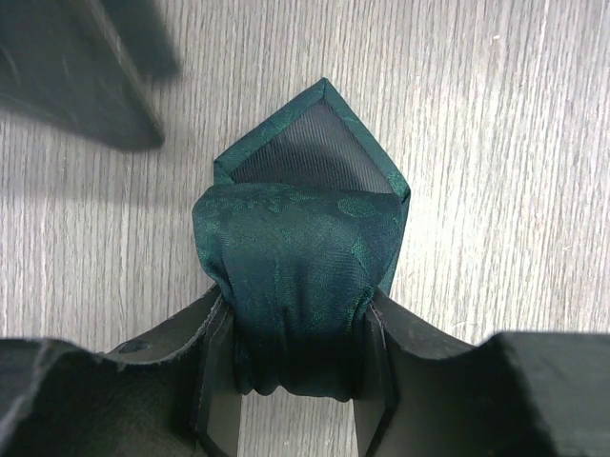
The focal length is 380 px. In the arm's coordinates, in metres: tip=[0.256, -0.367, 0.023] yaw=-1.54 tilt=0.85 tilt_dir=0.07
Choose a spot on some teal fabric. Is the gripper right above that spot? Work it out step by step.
Teal fabric: at (297, 256)
Where the gripper would land: (297, 276)
Error right in the picture ≈ 0.002 m
Error up in the picture ≈ 0.012 m
Picture right, in the arm's axes = (cos(yaw), sin(yaw)) = (cos(-1.54), sin(-1.54)) = (0.031, -1.000)
Picture up, in the arm's axes = (-sin(yaw), cos(yaw)) = (1.000, 0.031)
Move = error right × picture right + error up × picture up = 0.002 × (0.031, -1.000) + 0.012 × (1.000, 0.031) = (0.012, -0.002) m
New position = tip + move = (0.256, -0.367) + (0.012, -0.002) = (0.268, -0.369) m
Distance to move = √(0.012² + (-0.002)²) = 0.012 m
Lined up (within 0.02 m)? 0.012 < 0.02, so yes
